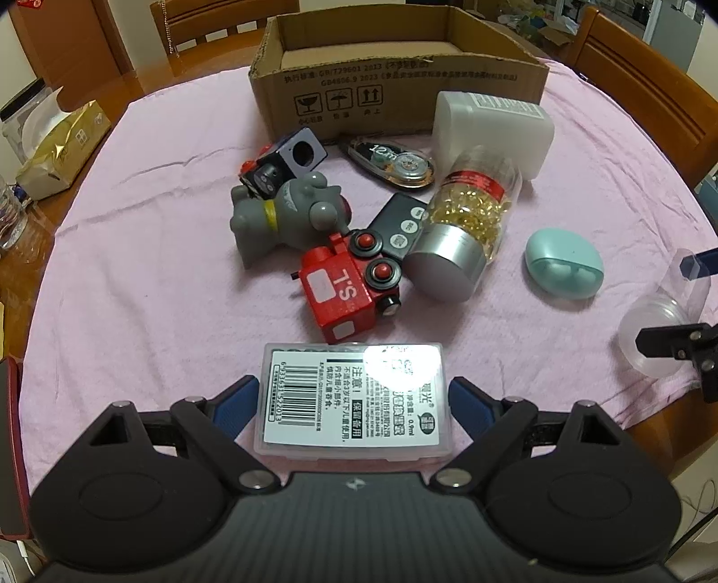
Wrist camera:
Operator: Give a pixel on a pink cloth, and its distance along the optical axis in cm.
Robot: (x=158, y=269), 21.4cm
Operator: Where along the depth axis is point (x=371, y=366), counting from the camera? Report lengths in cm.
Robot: about 15.1cm
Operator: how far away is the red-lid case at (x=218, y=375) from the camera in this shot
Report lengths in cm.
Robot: not in the image
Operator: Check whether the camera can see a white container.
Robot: yes
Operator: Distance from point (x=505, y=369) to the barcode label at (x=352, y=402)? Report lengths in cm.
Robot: about 9.0cm
